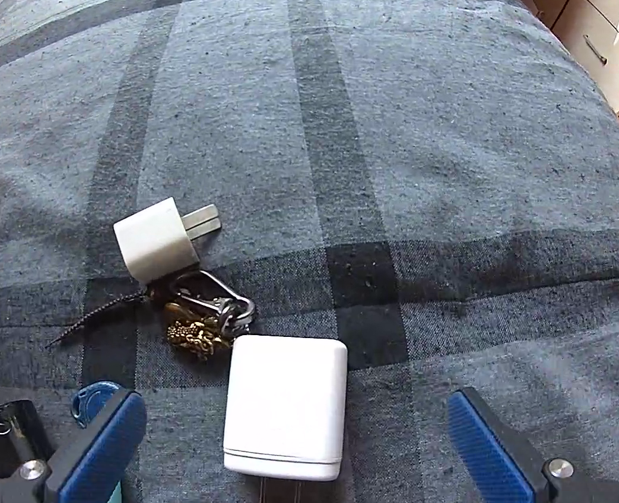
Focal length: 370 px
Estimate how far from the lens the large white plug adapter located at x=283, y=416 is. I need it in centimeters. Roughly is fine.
Close to 11 cm.
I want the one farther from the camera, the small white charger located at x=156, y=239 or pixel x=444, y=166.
Pixel x=444, y=166 is deeper.
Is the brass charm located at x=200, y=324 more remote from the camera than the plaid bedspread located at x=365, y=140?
no
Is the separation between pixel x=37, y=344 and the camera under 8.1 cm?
no
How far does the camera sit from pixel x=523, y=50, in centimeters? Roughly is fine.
It's about 22 cm away.
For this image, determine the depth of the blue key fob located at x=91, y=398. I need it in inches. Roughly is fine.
Maybe 5 in.
